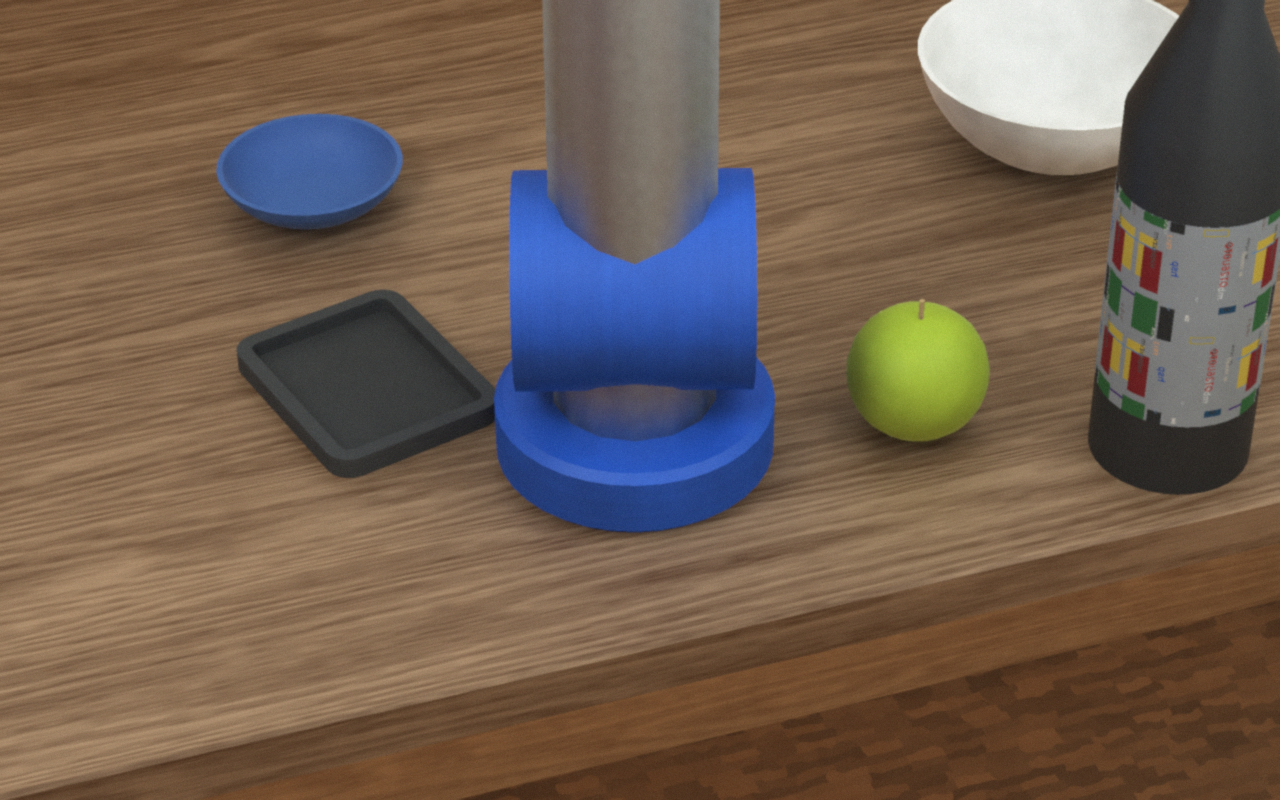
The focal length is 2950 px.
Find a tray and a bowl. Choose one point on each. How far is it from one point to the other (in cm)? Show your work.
Tray: pixel (366, 383), depth ≈ 143.5 cm
Bowl: pixel (1040, 75), depth ≈ 164.1 cm
Offset in the image plane ≈ 39.6 cm
Depth offset = 164.1 - 143.5 = 20.6 cm
Distance = sqrt(offset in the image plane^2 + depth offset^2) = sqrt(39.6^2 + 20.6^2) = 44.6 cm
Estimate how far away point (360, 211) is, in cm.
152.6
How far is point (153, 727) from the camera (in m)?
1.251
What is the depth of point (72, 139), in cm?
161.6
